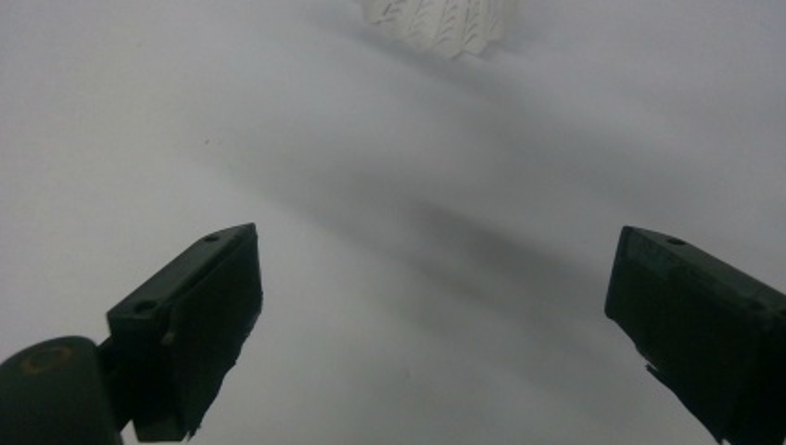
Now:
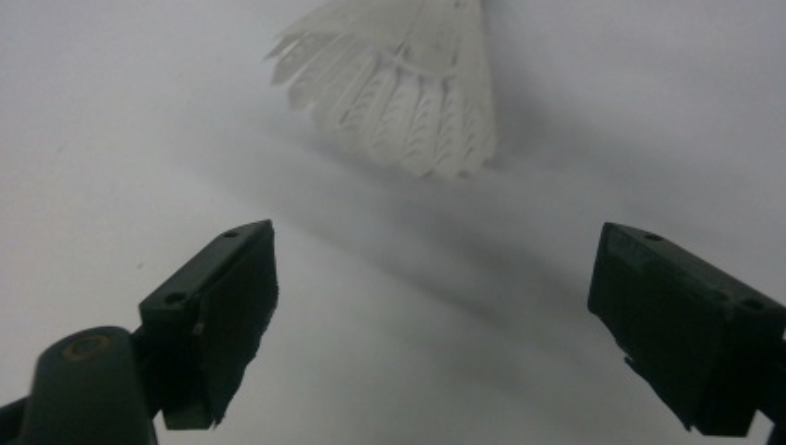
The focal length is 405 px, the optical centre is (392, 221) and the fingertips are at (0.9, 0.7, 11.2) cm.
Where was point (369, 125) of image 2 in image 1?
[407, 17]
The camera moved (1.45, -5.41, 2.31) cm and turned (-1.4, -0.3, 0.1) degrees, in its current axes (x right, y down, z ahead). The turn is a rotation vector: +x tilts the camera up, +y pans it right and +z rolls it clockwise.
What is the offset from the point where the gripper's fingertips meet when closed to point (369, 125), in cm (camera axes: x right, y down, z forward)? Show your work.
In image 1: (407, 17)
Lens distortion: small
Corrected for the turn = (407, 17) rotated by (1.4, 0.3, -0.1) degrees = (409, 4)
Disparity in y = 4 - 125 = -121 px
Pixels from centre = 4 - 221 = -217 px
Depth = (focal length × move down - pixels from centre × move ahead) / disparity = (405 × (-5.41) - (-217) × 2.31) / (-121) = (-2191.05 - (-501.27)) / (-121) = -1689.78 / (-121) = 14.0 cm
Right of the camera = (x - centre x) × depth / focal length = (369 - 392) × 14.0 / 405 = -0.8 cm
Down from the camera = (y - centre y) × depth / focal length = (125 - 221) × 14.0 / 405 = -3.3 cm
From the fingertips = (right, down, depth) - fingertips = (-0.8, -3.3, 14.0) - (0.9, 0.7, 11.2) = (-1.7, -4.0, 2.8) cm
Would closing now pinch that exact spot? no
